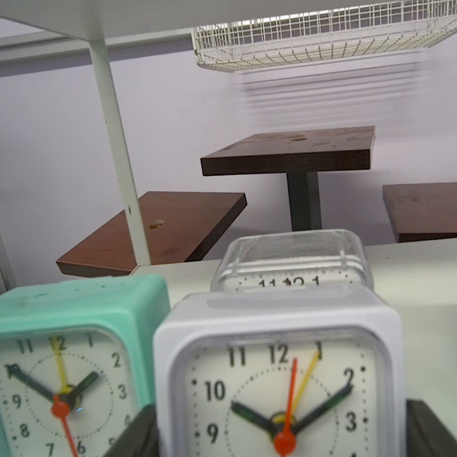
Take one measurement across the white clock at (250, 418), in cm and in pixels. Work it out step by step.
Actual size ≈ 5.7 cm
Endpoints: (158, 420), (404, 415)
Size in pixels = √((404 - 158)² + (420 - 415)²) = 246 px
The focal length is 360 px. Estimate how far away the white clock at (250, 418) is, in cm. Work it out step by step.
Distance from the camera = focal length · actual size / size in pixels = 360 · 5.7 / 246 = 8.3 cm
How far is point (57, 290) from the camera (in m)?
0.126
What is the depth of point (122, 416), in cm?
11.8
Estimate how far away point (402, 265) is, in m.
0.251
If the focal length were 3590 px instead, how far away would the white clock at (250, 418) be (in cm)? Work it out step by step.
Distance from the camera = focal length · actual size / size in pixels = 3590 · 5.7 / 246 = 83.2 cm
